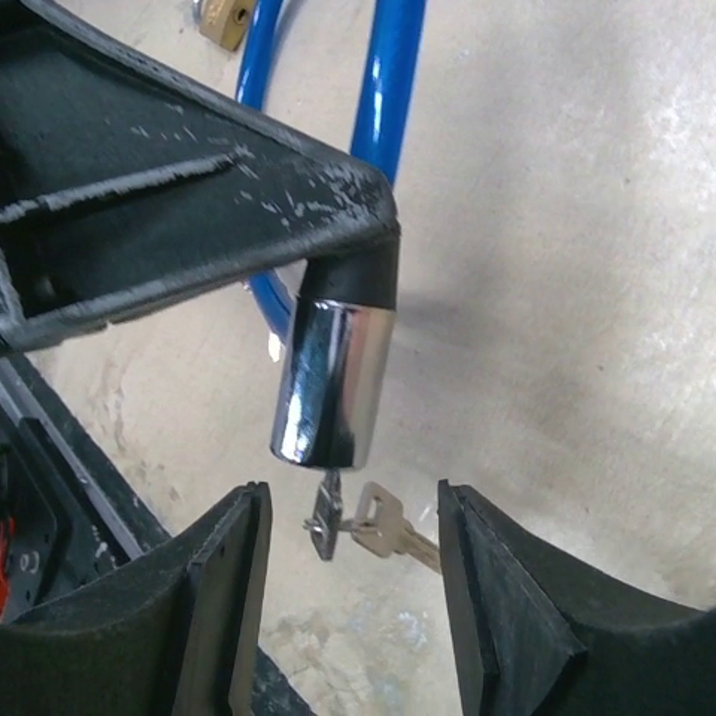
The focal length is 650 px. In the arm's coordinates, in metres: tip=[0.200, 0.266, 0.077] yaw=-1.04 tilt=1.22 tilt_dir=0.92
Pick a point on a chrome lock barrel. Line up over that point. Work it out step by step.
Chrome lock barrel: at (330, 379)
Going straight down, the gripper lands at: (355, 481)
Gap right in the picture ~ 0.002 m
Gap up in the picture ~ 0.022 m
Picture right, in the arm's axes = (cos(yaw), sin(yaw)) = (cos(-1.04), sin(-1.04)) = (0.506, -0.862)
Picture up, in the arm's axes = (-sin(yaw), cos(yaw)) = (0.862, 0.506)
Move = gap right * picture right + gap up * picture up = 0.002 * (0.506, -0.862) + 0.022 * (0.862, 0.506) = (0.020, 0.009) m
Target = tip + move = (0.200, 0.266) + (0.020, 0.009) = (0.220, 0.275) m
Distance to move = sqrt(0.020**2 + 0.009**2) = 0.022 m
Lined up before moving (within 0.02 m)? 0.022 >= 0.02, so no
